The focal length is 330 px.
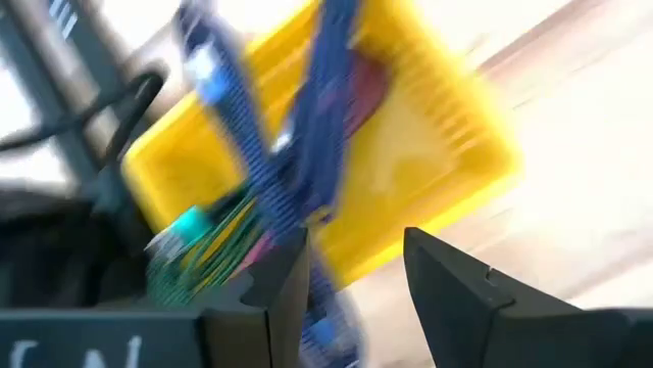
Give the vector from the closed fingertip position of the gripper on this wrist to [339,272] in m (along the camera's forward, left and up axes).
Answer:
(0.037, 0.006, -0.019)

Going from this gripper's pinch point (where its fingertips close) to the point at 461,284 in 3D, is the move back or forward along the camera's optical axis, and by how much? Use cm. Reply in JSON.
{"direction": "back", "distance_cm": 4.2}

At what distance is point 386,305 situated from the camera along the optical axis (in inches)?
8.32

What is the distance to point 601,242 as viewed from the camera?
0.18 meters

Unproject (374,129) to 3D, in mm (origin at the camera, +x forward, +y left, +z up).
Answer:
(201, -28, 35)

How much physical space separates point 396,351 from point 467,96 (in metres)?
0.16

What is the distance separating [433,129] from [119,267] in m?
0.18

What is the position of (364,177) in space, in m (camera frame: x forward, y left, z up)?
(0.204, -0.022, 0.006)

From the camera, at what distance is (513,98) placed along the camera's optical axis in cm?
18.8

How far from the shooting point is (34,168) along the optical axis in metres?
0.28

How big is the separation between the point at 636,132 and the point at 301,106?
17.9 centimetres

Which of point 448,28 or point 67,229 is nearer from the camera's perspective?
point 67,229

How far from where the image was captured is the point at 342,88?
0.13 meters

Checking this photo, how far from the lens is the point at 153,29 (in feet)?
0.80

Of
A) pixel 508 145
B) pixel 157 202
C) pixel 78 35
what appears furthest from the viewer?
pixel 78 35

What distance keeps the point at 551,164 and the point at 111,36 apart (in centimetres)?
32.0

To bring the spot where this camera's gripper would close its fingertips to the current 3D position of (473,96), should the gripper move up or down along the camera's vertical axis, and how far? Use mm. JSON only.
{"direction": "up", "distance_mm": 54}

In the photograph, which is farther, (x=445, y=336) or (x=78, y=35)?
(x=78, y=35)

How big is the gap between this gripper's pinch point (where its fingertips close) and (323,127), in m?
0.05

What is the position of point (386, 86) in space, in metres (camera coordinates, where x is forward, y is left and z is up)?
(0.191, -0.033, 0.058)

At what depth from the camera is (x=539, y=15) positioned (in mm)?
182

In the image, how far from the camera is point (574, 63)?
17.9cm

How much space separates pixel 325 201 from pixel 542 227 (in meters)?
0.13

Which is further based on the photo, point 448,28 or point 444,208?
point 448,28

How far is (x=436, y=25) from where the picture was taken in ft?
0.64

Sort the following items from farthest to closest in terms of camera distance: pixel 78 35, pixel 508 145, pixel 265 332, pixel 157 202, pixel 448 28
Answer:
pixel 78 35, pixel 448 28, pixel 157 202, pixel 508 145, pixel 265 332

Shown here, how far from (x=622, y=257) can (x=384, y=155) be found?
0.462ft
